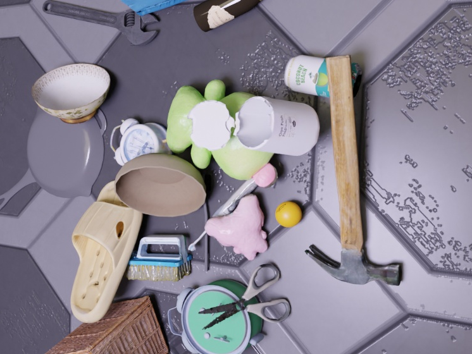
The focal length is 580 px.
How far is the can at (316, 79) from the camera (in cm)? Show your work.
Edge pixels: (284, 70), (360, 83)
Actual size across the view ≈ 11.3 cm
Size in pixels = sqrt((360 - 284)^2 + (83 - 70)^2) = 77 px
Distance from the camera = focal length * actual size / size in pixels = 580 * 11.3 / 77 = 85.1 cm
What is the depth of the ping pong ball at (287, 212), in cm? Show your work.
Edge pixels: (275, 214), (302, 214)
Actual size across the view ≈ 4.3 cm
Size in pixels = 302 - 275 = 27 px
Distance from the camera = focal length * actual size / size in pixels = 580 * 4.3 / 27 = 92.4 cm
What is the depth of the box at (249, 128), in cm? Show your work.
Edge pixels: (187, 117), (319, 125)
Actual size across the view ≈ 18.7 cm
Size in pixels = sqrt((319 - 187)^2 + (125 - 117)^2) = 132 px
Distance from the camera = focal length * actual size / size in pixels = 580 * 18.7 / 132 = 82.2 cm
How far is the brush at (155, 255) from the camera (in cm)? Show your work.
Edge pixels: (129, 259), (191, 259)
Actual size across the view ≈ 10.8 cm
Size in pixels = 191 - 129 = 62 px
Distance from the camera = focal length * actual size / size in pixels = 580 * 10.8 / 62 = 101.0 cm
